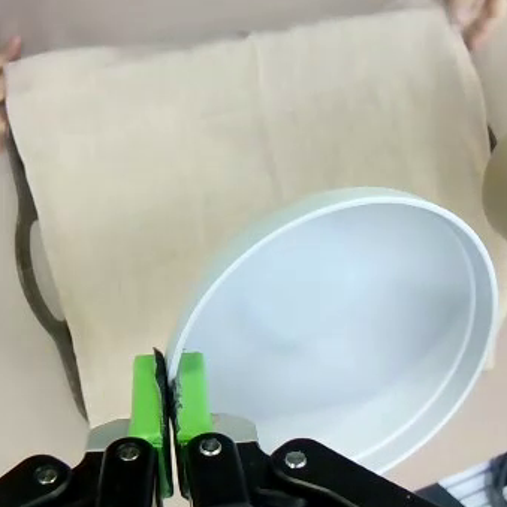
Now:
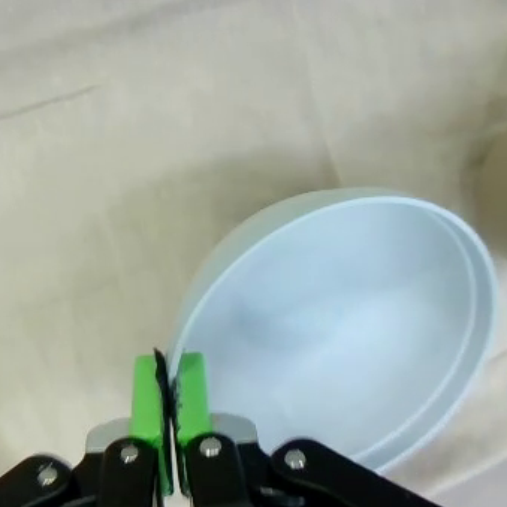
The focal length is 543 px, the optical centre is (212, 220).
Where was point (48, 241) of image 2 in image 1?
[124, 197]
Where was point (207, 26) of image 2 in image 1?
[205, 102]
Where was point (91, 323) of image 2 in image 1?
[141, 242]
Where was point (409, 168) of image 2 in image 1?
[308, 174]
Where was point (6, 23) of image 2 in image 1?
[115, 94]
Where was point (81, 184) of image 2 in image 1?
[143, 171]
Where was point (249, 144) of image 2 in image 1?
[223, 157]
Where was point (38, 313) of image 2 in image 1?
[114, 234]
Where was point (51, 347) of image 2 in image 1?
[119, 254]
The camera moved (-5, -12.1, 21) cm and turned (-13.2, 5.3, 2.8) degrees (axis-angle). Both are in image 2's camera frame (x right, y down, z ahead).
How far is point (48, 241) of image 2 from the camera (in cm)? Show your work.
Same point in image 1: (124, 197)
Lens distortion: too large to triangulate
Depth ≈ 20.7 cm
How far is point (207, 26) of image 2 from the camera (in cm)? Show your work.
Same point in image 1: (205, 102)
Lens distortion: too large to triangulate
Depth ≈ 19.6 cm
